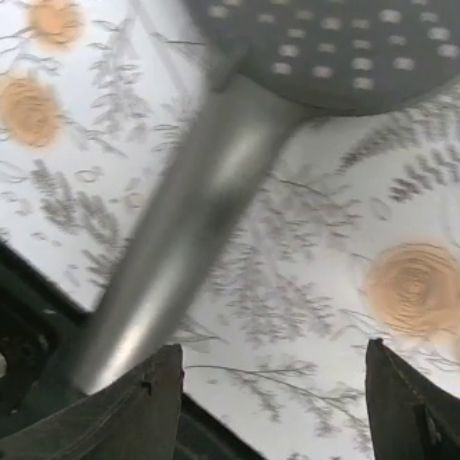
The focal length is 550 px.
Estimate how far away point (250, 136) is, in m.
0.177
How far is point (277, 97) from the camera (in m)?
0.172
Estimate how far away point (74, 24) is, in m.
0.206
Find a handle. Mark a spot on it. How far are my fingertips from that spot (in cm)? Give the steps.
Where the fingertips would meet: pixel (273, 357), depth ≈ 14.9 cm
Handle: pixel (243, 128), depth ≈ 17.7 cm
Ahead = object depth - fingertip depth = 17.7 - 14.9 = 2.8 cm
Right of the fingertips ≈ -1.0 cm
Down from the fingertips ≈ -7.1 cm
Straight-line distance = √(ahead² + right² + down²) = √(2.8² + (-1.0)² + (-7.1)²) = 7.7 cm
